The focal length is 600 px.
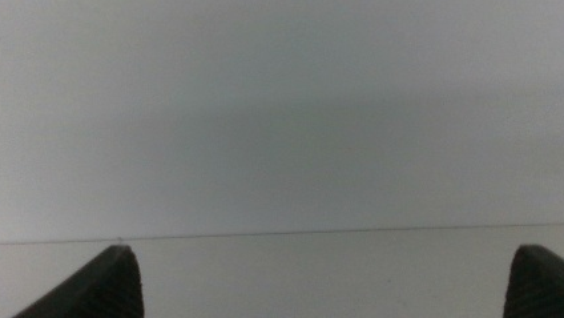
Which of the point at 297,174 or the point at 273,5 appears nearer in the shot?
the point at 273,5

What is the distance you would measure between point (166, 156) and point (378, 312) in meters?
0.269

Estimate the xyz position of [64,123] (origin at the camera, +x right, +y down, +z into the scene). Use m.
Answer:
(-0.226, -0.038, 0.630)

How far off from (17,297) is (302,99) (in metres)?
0.371

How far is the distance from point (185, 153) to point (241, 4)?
0.616 feet

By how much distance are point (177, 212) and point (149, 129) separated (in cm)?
11.9

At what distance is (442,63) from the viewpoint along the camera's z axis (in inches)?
20.72

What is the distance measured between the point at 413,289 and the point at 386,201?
0.094m

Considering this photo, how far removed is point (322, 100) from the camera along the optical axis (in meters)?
0.569

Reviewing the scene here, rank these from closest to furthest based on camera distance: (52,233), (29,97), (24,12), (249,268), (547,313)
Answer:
(547,313)
(24,12)
(29,97)
(249,268)
(52,233)

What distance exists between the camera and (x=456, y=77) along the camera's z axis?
0.534 meters

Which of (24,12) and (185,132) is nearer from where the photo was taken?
(24,12)

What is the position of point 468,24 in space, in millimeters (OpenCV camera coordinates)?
(157, -113, 501)

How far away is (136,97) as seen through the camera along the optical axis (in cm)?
59.6

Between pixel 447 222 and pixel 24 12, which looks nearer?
pixel 24 12

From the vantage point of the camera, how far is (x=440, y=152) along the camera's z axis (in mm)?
589

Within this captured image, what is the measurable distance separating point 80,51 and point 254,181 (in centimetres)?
22.0

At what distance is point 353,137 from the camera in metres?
0.592

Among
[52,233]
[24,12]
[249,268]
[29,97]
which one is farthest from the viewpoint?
[52,233]

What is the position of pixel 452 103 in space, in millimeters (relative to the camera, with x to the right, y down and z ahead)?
(158, -52, 551)

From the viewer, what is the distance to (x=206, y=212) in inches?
27.20

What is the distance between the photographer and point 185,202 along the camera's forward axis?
0.686 metres

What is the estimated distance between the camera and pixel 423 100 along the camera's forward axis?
55.3 cm
